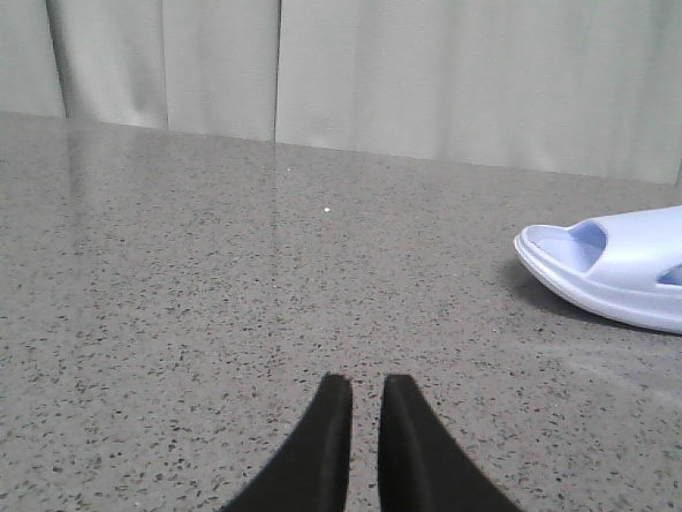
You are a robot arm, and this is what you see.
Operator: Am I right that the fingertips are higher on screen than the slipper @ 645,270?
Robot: no
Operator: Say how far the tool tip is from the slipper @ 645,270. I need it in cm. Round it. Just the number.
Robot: 25
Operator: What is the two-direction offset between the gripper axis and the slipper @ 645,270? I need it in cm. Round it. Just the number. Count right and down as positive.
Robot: (15, 5)
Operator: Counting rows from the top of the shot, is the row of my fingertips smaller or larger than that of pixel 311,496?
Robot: smaller
